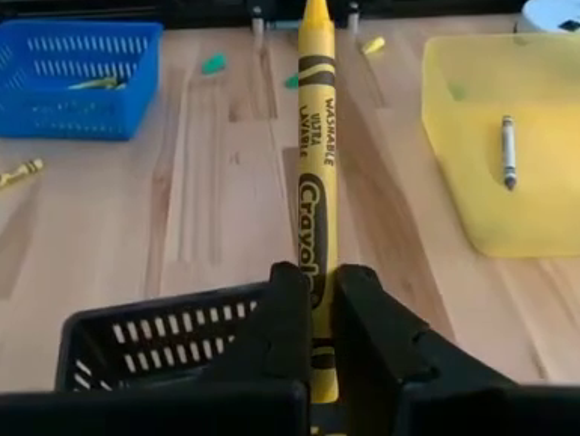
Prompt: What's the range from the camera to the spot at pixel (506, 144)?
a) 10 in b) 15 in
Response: b

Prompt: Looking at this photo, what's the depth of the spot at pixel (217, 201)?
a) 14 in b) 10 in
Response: a

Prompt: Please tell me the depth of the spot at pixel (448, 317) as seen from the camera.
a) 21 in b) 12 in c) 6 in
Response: b

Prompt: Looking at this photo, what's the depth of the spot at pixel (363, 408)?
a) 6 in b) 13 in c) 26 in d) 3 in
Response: d

